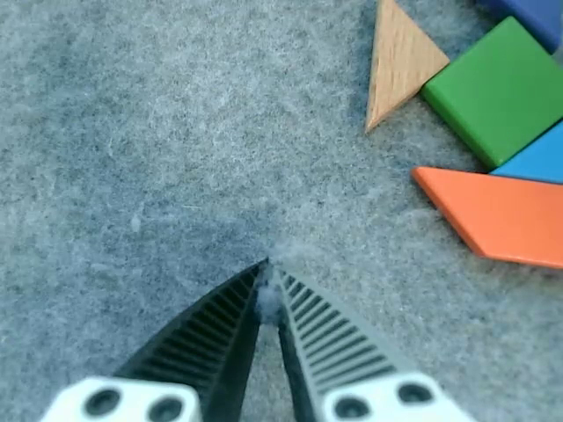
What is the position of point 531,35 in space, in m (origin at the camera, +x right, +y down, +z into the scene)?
(0.080, -0.056, 0.126)

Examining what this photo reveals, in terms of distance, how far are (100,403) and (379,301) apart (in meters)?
0.086

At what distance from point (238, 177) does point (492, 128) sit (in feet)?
0.269

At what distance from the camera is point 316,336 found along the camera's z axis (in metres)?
0.092

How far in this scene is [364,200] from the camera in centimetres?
13.2

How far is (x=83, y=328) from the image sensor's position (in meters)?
0.139

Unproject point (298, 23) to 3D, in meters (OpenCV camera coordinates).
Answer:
(0.006, -0.067, 0.141)

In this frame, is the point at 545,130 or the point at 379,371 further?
the point at 545,130

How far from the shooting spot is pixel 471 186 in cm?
11.9

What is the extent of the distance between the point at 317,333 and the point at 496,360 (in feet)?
0.224

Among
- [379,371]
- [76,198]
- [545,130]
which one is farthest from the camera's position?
[76,198]

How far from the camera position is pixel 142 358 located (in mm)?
87

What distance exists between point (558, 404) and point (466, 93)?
10.0 cm

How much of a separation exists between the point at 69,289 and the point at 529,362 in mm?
154

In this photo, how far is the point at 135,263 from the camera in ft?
0.457

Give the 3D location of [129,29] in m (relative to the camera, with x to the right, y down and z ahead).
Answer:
(-0.056, -0.068, 0.147)

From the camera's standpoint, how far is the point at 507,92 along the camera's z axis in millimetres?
122

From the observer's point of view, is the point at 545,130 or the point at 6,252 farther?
the point at 6,252

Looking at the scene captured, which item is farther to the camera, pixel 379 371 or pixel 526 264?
pixel 526 264

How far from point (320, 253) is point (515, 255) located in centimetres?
5.8

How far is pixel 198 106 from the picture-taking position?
14.2 cm

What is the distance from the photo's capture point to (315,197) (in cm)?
13.4

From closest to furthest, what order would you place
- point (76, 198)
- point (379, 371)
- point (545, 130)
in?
1. point (379, 371)
2. point (545, 130)
3. point (76, 198)
